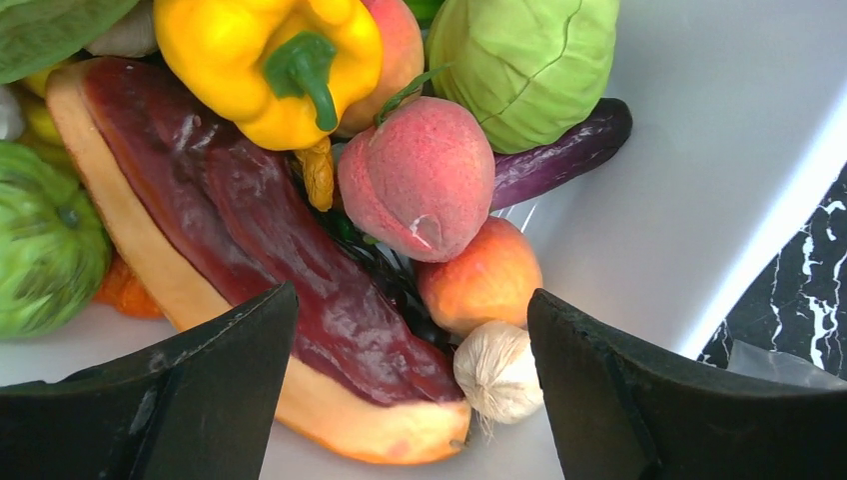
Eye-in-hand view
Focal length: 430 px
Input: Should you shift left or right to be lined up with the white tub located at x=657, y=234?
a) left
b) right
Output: b
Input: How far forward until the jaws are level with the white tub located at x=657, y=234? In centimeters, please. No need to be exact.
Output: 5 centimeters
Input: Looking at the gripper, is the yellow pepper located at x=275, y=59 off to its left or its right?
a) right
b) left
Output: b
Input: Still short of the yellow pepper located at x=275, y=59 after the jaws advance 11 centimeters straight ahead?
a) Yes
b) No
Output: b
